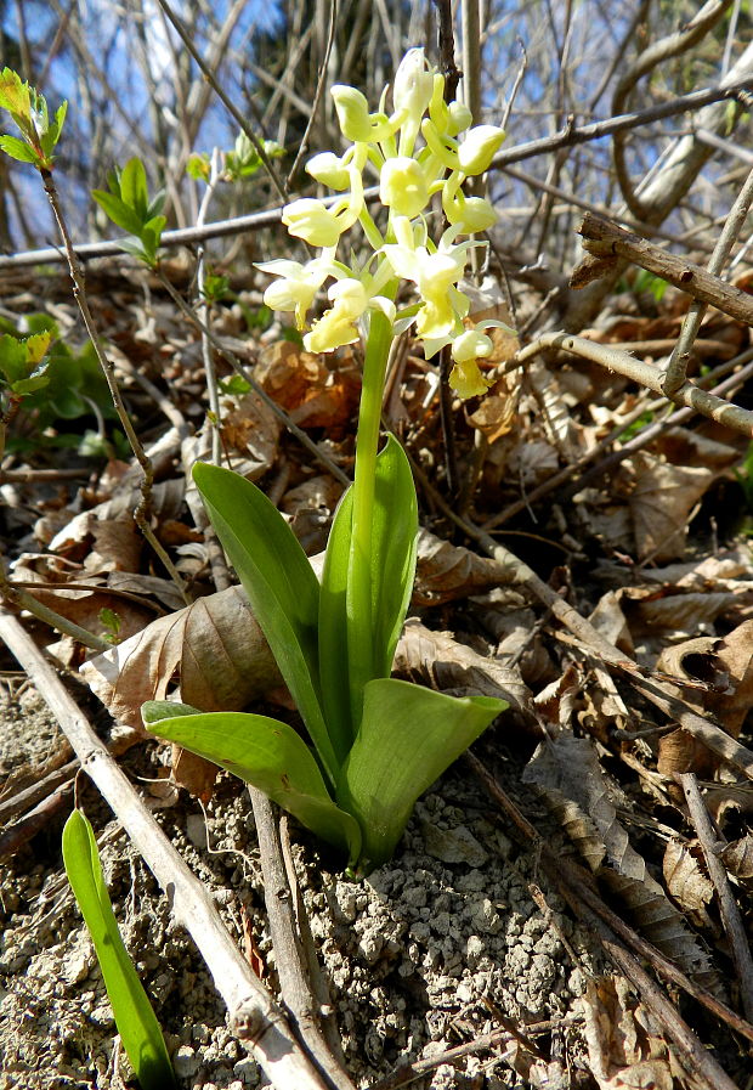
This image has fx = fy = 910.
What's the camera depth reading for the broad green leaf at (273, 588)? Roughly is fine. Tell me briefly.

About 22 cm.

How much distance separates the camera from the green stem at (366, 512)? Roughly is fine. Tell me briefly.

20 cm or so.

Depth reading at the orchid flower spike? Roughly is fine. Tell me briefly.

18 cm, roughly.

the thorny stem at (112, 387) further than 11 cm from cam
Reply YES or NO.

YES

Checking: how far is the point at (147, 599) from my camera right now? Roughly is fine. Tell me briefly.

Approximately 29 cm.

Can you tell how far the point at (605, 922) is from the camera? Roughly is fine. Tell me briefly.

It's 21 cm away.

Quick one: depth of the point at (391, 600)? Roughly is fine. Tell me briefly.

Somewhere near 22 cm.

